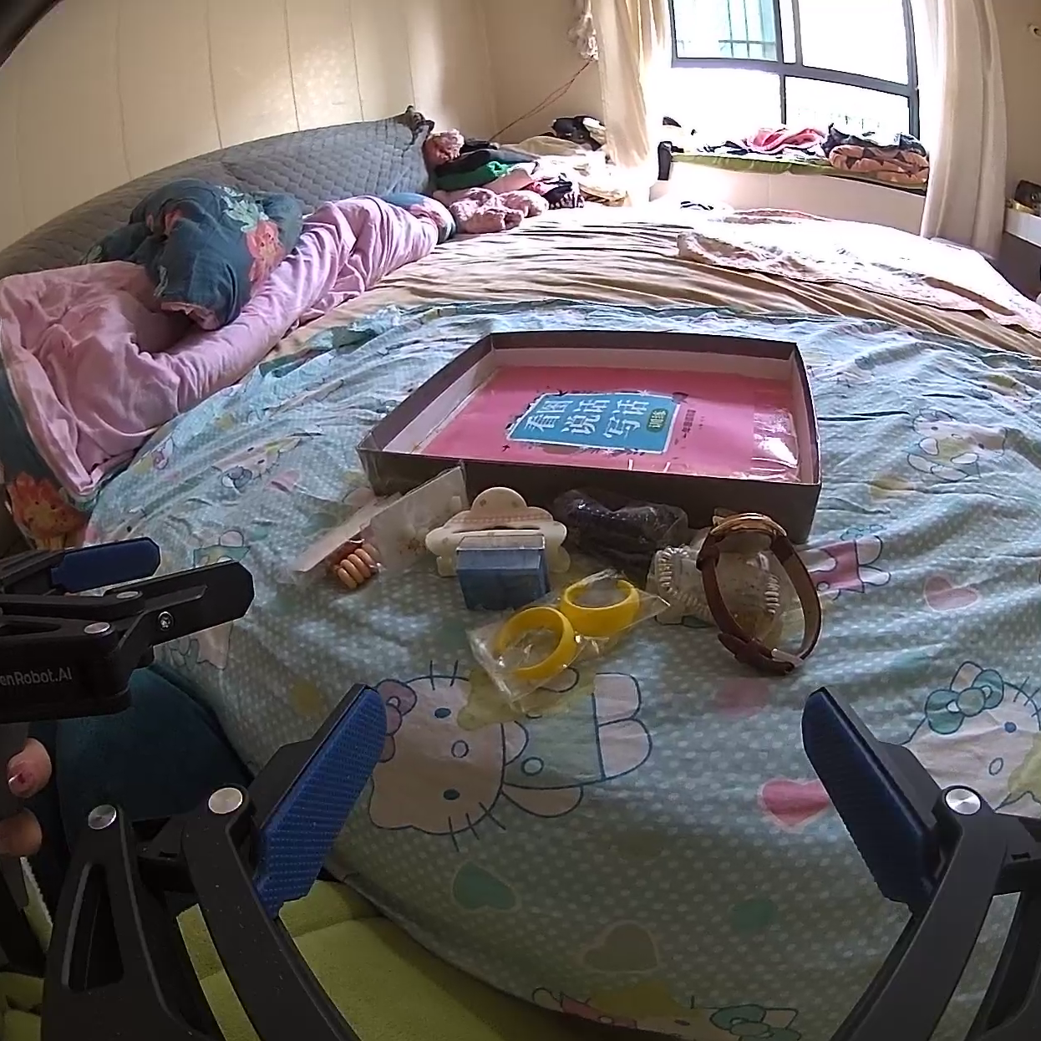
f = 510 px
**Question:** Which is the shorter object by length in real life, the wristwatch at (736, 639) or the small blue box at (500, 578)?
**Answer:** the small blue box

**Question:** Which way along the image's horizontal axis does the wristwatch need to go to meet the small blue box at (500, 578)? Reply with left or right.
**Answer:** left

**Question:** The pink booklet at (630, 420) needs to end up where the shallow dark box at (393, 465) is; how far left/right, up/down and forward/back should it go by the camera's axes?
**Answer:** left: 16.4 centimetres / down: 4.2 centimetres / back: 5.9 centimetres

